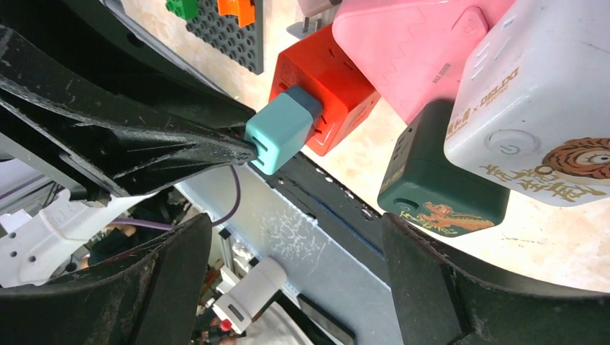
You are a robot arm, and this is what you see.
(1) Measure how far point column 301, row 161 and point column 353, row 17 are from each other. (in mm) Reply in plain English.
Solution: The vector from point column 301, row 161 to point column 353, row 17 has a length of 268 mm.
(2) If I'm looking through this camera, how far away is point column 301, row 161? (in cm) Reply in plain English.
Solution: The distance from the camera to point column 301, row 161 is 41.5 cm.
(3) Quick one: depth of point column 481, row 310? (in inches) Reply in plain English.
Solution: From where the picture was taken, point column 481, row 310 is about 2.6 in away.
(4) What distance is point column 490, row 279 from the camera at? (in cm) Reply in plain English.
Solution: In this image, the depth of point column 490, row 279 is roughly 7.4 cm.
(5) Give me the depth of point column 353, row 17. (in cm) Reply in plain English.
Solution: Seen from the camera, point column 353, row 17 lies at a depth of 15.5 cm.
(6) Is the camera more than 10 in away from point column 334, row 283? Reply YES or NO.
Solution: YES
